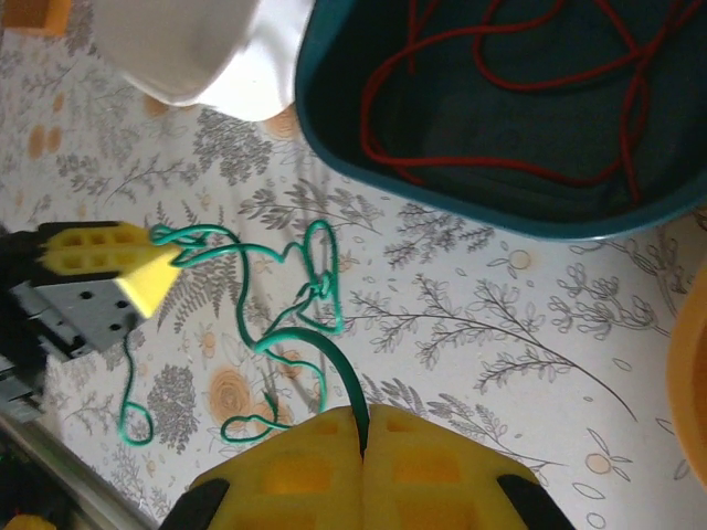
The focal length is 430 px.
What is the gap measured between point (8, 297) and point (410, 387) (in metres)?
0.20

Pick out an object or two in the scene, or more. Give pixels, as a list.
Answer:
- red cable (519, 85)

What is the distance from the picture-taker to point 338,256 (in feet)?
0.81

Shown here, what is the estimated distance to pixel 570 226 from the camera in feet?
0.41

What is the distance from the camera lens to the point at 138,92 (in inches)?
14.41

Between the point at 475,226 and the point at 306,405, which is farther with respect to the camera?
the point at 306,405

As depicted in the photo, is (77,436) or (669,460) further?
(77,436)

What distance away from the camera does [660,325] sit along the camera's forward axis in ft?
0.55

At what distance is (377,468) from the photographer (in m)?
0.07

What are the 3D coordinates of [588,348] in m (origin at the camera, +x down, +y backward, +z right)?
(0.035, -0.179, 0.097)

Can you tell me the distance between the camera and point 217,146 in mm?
309

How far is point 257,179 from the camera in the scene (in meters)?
0.28

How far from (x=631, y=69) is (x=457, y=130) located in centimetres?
7.4

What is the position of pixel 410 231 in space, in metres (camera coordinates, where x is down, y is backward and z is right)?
(-0.017, -0.225, 0.028)

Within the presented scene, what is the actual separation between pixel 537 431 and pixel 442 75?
0.572ft

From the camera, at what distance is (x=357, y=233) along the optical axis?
242 millimetres

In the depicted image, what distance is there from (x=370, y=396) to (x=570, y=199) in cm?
13.7

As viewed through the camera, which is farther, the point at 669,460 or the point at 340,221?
the point at 340,221
